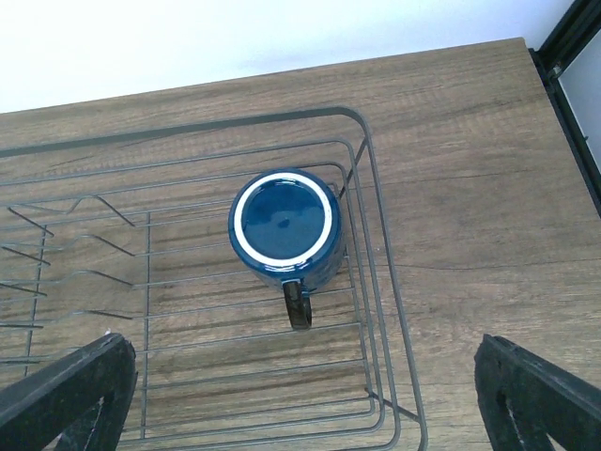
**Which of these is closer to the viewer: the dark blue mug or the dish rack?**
The dark blue mug, by the look of it.

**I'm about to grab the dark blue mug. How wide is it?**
Close to 74 mm.

